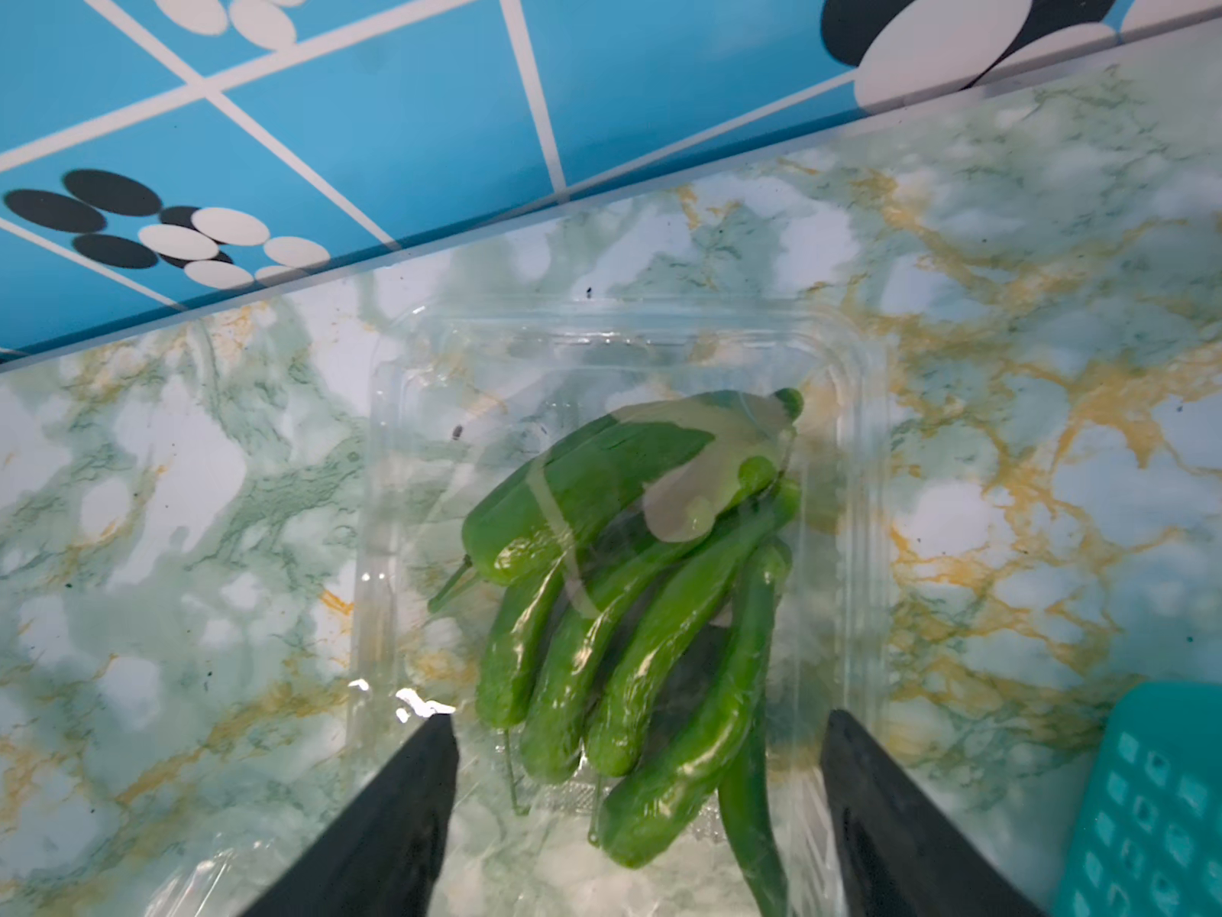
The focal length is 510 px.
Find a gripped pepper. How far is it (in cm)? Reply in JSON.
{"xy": [507, 670], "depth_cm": 15.0}
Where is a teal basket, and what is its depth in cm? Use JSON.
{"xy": [1204, 816], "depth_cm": 10.5}
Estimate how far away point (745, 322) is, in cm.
18.2
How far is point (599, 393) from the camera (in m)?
0.19
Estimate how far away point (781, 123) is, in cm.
20.2
